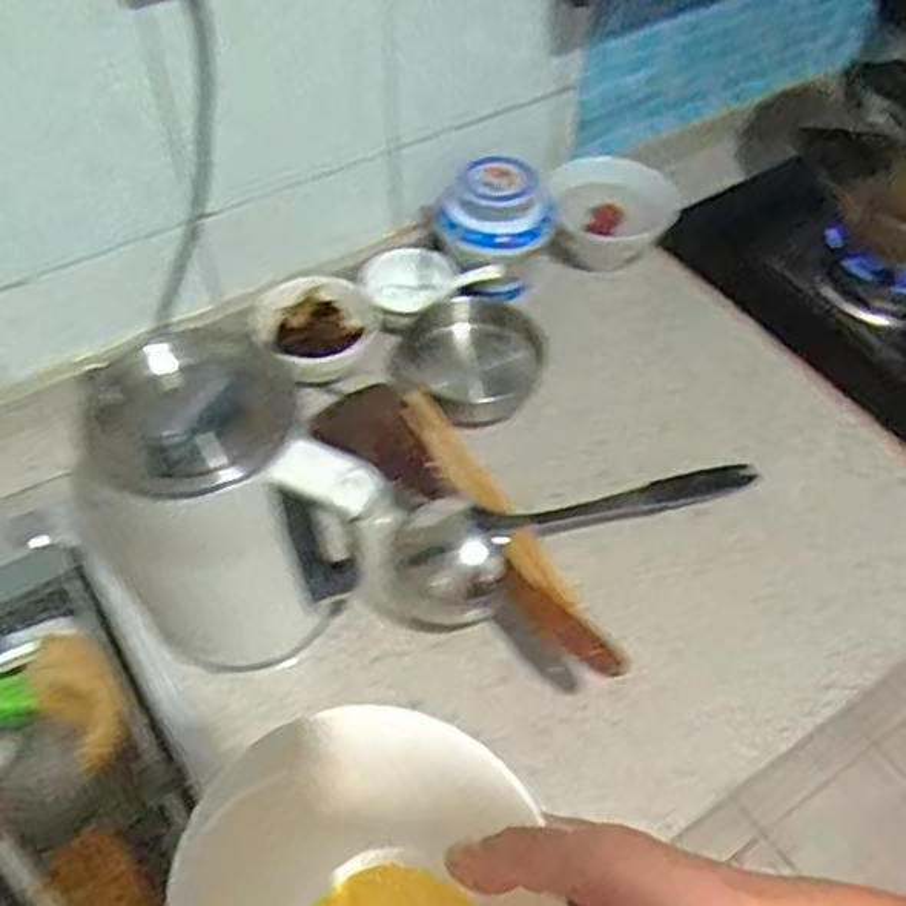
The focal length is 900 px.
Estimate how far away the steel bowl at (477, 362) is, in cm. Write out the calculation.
Opposite edges: (418, 317), (529, 397)
True size ≈ 13.0 cm
Apparent size = sqrt((529 - 418)^2 + (397 - 317)^2) = 137 px
Distance = focal length * true size / apparent size = 900 * 13.0 / 137 = 85.4 cm
